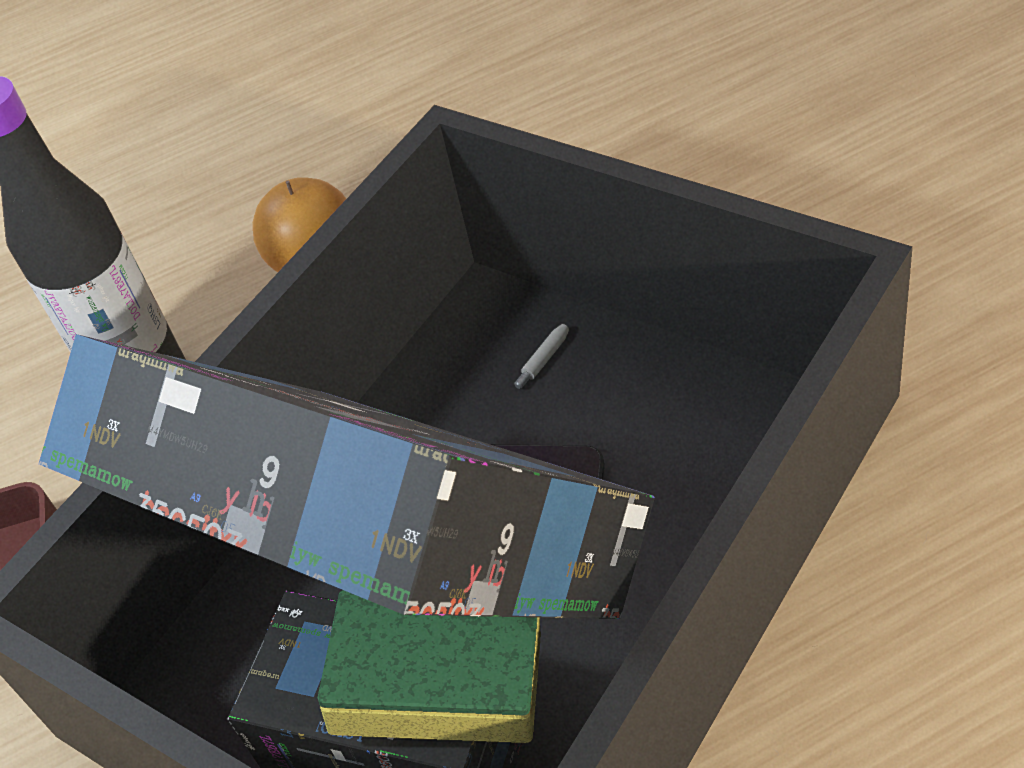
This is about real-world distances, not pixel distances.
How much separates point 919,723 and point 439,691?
9.51 inches

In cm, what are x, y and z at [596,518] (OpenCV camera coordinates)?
(3.5, 5.6, 58.4)

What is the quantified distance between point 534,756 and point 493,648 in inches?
4.23

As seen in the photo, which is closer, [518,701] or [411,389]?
[518,701]

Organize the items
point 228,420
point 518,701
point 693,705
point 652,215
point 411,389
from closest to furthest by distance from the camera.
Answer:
1. point 228,420
2. point 518,701
3. point 693,705
4. point 652,215
5. point 411,389

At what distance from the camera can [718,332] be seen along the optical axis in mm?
824

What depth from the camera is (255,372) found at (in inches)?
29.78

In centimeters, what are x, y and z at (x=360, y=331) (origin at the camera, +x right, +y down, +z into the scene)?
(-9.0, -3.1, 82.9)

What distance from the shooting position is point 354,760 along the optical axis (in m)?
0.633

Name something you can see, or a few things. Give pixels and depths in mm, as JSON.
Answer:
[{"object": "sponge", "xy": [429, 674], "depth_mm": 598}, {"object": "box", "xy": [346, 489], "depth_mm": 506}]

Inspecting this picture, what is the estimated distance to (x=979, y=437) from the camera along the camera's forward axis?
2.523 feet

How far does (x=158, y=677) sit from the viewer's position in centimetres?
74.8

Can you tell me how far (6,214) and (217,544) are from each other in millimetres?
216

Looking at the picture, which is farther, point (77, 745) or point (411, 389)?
point (411, 389)

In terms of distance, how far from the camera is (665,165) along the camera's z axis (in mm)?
951

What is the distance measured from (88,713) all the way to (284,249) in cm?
35.9

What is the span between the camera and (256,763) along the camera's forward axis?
2.319ft

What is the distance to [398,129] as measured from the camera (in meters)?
1.020
